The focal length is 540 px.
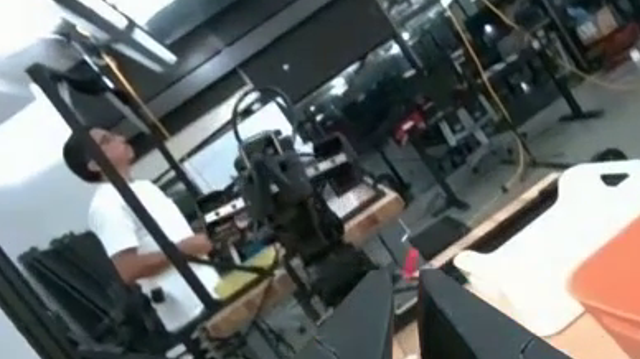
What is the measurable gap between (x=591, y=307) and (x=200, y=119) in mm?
4374

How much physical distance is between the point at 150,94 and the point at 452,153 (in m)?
2.558

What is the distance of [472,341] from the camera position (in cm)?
7.2

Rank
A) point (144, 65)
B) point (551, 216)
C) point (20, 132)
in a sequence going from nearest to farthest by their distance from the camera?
point (551, 216) → point (20, 132) → point (144, 65)

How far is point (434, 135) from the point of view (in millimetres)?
4570

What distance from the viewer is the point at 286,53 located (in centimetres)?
453.2

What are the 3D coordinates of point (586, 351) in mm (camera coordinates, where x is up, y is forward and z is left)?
(-145, 426, -225)

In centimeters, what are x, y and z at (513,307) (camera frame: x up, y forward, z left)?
(-12.1, 48.9, -18.4)

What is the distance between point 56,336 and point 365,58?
407.2cm

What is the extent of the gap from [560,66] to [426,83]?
1.231 metres

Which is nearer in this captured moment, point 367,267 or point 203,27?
point 367,267

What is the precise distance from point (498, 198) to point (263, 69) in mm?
2182

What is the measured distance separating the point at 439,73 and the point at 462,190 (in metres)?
0.995

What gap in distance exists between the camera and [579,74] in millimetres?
4626

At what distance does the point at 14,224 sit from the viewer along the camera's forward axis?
11.999ft

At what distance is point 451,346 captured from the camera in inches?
3.09

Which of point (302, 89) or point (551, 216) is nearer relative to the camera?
point (551, 216)

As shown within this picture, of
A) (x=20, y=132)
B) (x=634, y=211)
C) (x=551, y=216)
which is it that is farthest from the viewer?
(x=20, y=132)

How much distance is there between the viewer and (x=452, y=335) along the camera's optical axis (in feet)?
0.254

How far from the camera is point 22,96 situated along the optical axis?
3.922m

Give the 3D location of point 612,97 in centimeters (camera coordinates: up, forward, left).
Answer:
(67.5, 423.5, -240.9)

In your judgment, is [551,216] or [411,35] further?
[411,35]

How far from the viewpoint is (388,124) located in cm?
454.0
